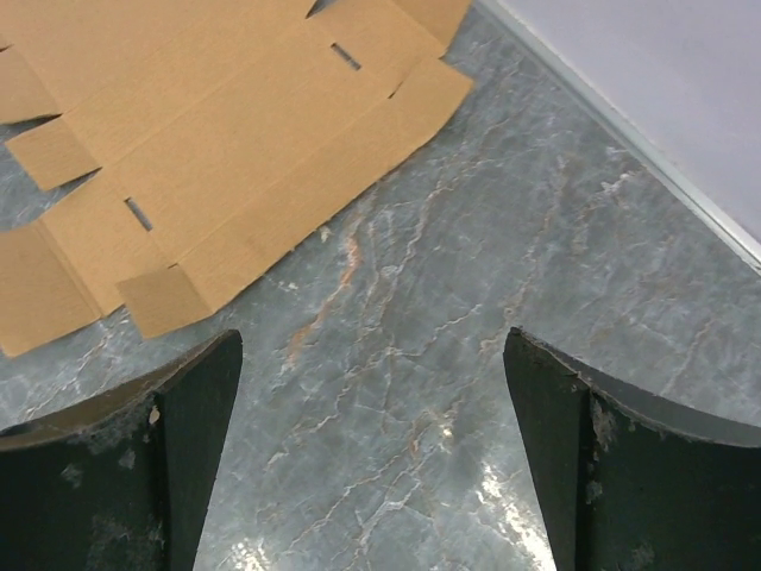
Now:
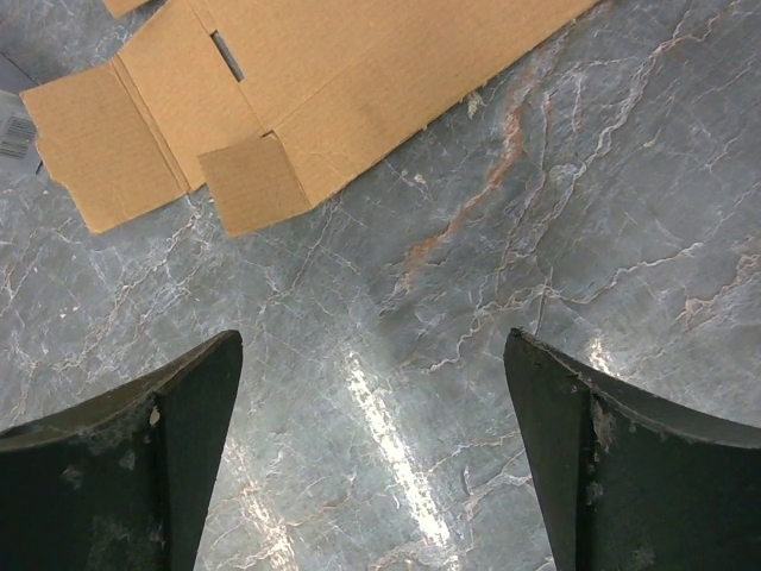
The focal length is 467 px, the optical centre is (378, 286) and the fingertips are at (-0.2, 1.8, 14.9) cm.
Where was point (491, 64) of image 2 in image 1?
[332, 207]
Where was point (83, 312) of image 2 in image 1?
out of view
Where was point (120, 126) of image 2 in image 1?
[39, 270]
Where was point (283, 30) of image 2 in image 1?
[184, 195]
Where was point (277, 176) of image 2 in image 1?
[183, 293]
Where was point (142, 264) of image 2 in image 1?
[50, 386]
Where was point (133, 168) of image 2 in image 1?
[50, 301]
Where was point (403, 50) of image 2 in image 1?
[273, 203]
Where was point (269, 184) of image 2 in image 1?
[176, 299]
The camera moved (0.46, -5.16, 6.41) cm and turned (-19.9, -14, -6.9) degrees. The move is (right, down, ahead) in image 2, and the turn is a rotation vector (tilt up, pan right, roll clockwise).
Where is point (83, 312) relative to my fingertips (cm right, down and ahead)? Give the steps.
Match in image 1: out of view, so can't triangulate
Depth by eye ≈ 26.0 cm
Right of the camera ≈ -16.6 cm
Down from the camera ≈ 1.5 cm
From the fingertips = (right, down, depth) − fingertips = (-16.6, 1.5, 26.0) − (-0.2, 1.8, 14.9) = (-16.4, -0.3, 11.1) cm
Between the fingers? no
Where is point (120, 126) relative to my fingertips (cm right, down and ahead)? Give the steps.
Match in image 1: (39, 270)
Lens distortion: small
Corrected for the turn = (39, 270) rotated by (19.9, 14, 6.9) degrees = (184, 79)
Parallax in x = 184 − 120 = 64 px
Pixels from centre = 184 − 378 = -194 px
Depth = (focal length × move right − pixels from centre × move ahead) ÷ parallax = (467 × 0.46 − (-194) × 6.41) ÷ 64 = (214.82 − (-1243.54)) ÷ 64 = 1458.36 ÷ 64 = 22.8 cm
Right of the camera ≈ -12.8 cm
Down from the camera ≈ -7.9 cm
From the fingertips = (right, down, depth) − fingertips = (-12.8, -7.9, 22.8) − (-0.2, 1.8, 14.9) = (-12.6, -9.7, 7.9) cm
Between the fingers? no
